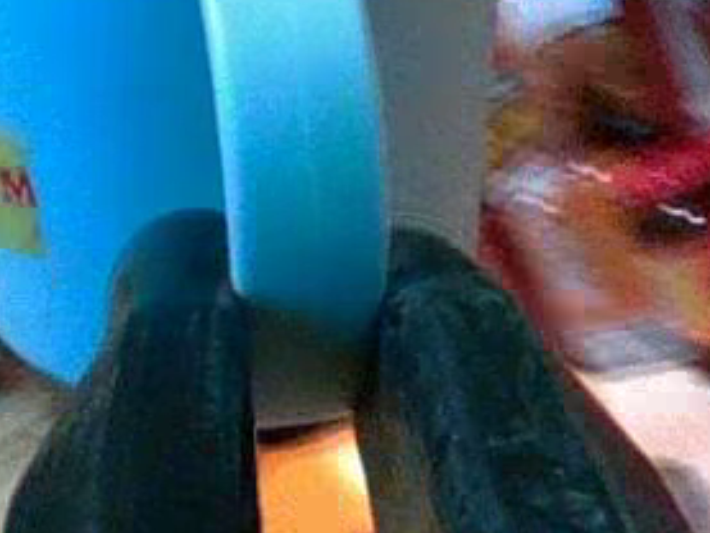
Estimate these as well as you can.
Q: Could you figure out which of the spot at (580,231) and the spot at (280,3) is farther away? Format: JSON
A: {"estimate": "spot at (580,231)"}
Q: Kindly provide the distance between the spot at (280,3) and the spot at (103,80). Measure in cm. Format: JSON
A: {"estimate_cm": 3.2}
Q: What depth does the camera see the spot at (416,298) at? Measure in cm. Format: JSON
A: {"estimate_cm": 8.0}
Q: At what distance from the camera does the spot at (257,295) appear? Measure in cm. Format: JSON
A: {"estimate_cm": 8.3}
Q: Report the depth value at the spot at (324,331). Measure in cm. Format: JSON
A: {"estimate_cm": 8.5}
Q: closest to cam between the spot at (544,26) and the spot at (103,80)? Format: JSON
A: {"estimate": "spot at (103,80)"}
